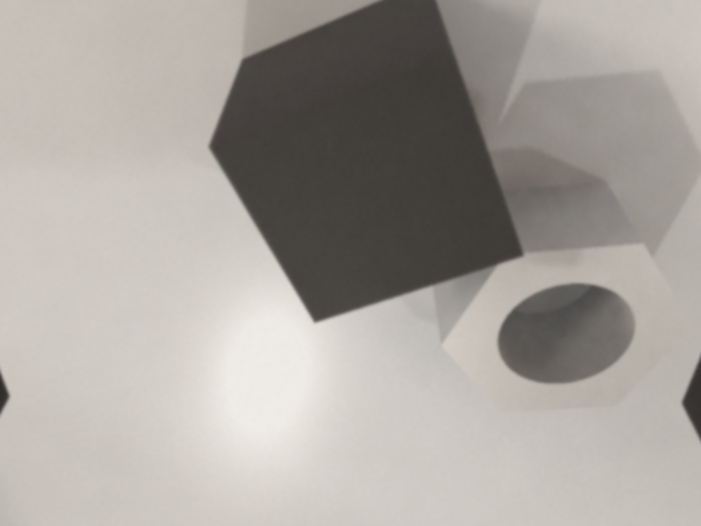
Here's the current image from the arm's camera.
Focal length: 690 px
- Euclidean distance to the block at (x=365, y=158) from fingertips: 29 millimetres
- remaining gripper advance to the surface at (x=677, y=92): 43 millimetres
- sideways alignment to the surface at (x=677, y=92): right 57 millimetres
